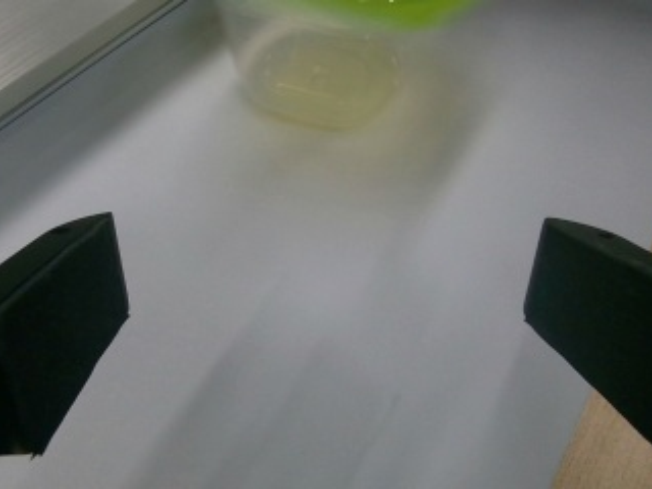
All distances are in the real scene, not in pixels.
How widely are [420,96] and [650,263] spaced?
14.5 cm

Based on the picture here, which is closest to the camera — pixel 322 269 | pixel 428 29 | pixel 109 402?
pixel 109 402

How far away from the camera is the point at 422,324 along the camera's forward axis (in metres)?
0.145

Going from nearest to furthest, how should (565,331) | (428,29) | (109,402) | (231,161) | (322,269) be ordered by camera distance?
(565,331) < (109,402) < (322,269) < (231,161) < (428,29)

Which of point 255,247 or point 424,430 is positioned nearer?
point 424,430

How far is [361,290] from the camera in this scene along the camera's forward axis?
0.151 meters

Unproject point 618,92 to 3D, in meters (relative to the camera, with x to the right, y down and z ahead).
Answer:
(0.131, -0.069, 0.208)

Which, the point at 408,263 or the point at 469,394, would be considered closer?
the point at 469,394

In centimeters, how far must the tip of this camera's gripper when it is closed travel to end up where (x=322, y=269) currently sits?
4.3

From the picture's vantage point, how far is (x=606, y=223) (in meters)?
0.170

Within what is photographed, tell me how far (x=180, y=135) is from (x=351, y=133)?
0.073 meters

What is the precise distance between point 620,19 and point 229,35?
0.200 m

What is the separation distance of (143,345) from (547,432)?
0.404 feet

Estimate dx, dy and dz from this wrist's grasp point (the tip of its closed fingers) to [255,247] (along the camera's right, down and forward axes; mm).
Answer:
(-27, -1, 46)

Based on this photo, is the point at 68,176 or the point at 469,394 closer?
the point at 469,394

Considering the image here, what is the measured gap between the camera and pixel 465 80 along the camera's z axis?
20.7 centimetres

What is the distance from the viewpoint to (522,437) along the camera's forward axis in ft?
0.422

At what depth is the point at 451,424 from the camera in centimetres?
12.9

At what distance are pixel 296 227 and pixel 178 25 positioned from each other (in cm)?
13.8

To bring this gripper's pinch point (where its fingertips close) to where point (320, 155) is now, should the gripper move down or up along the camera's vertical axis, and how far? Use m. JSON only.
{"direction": "up", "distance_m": 0.038}

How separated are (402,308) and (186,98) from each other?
13.3cm

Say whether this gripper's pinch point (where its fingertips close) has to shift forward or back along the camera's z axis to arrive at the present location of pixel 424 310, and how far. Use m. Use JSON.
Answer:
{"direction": "forward", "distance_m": 0.036}

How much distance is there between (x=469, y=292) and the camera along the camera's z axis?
15.2 cm

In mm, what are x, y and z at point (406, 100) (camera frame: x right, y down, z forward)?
(35, -64, 199)

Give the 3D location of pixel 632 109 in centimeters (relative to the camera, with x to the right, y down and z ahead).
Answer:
(13.4, -5.9, 20.2)

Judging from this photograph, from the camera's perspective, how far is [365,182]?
0.175m

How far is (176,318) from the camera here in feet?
0.468
